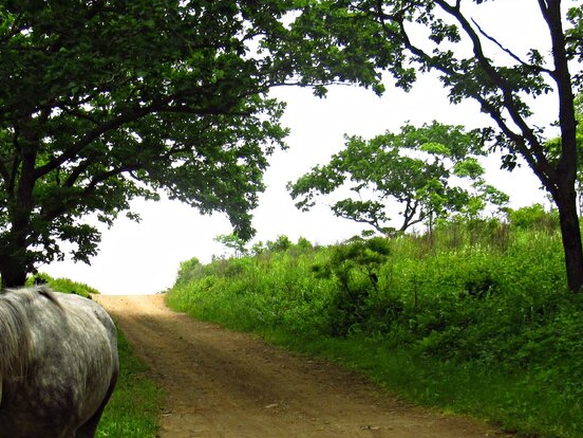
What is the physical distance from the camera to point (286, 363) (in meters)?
17.1

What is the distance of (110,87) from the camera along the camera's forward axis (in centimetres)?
1341

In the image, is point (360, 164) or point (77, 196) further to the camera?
point (360, 164)

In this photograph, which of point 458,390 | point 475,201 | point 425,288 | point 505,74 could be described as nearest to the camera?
point 458,390

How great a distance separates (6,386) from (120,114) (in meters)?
12.0

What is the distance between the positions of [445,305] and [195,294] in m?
19.0

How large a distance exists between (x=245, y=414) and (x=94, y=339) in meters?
6.72

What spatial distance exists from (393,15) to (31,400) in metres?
13.4

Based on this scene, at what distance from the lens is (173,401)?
514 inches

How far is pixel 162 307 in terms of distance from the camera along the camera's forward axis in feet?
111

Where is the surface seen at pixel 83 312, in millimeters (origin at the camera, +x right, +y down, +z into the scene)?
(-1817, 816, 5862)

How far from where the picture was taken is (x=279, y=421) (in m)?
11.2

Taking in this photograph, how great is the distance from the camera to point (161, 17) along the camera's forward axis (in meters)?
12.9

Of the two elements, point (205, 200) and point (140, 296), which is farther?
point (140, 296)

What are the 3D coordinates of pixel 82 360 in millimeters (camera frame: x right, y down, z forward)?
(-1603, 1080, 5105)

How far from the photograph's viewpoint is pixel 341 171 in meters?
36.6

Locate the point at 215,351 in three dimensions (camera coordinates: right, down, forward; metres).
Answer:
(-2.15, 3.76, 19.21)

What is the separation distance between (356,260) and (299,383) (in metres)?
5.42

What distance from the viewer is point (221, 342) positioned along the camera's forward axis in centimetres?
2111

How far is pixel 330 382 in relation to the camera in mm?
14596

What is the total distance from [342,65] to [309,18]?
149 cm

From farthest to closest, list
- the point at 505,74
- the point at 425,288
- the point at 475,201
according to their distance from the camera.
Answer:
the point at 475,201, the point at 425,288, the point at 505,74

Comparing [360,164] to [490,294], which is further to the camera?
[360,164]
